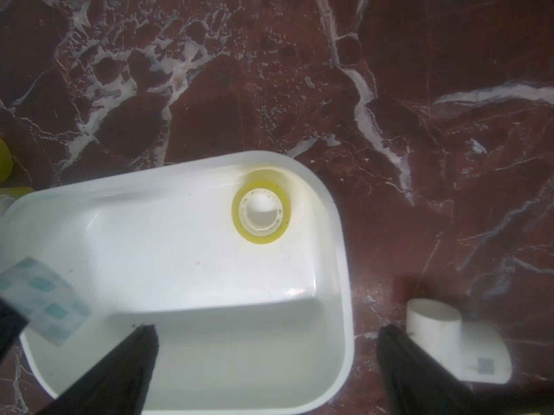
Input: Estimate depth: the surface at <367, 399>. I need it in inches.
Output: Looks like 8.9 in.
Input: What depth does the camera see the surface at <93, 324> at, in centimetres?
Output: Approximately 22.1 cm.
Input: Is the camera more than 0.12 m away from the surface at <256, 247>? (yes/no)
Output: yes
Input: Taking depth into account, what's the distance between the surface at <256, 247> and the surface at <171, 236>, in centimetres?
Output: Somewhere around 8.1 cm.
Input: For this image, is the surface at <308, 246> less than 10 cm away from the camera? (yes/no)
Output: no
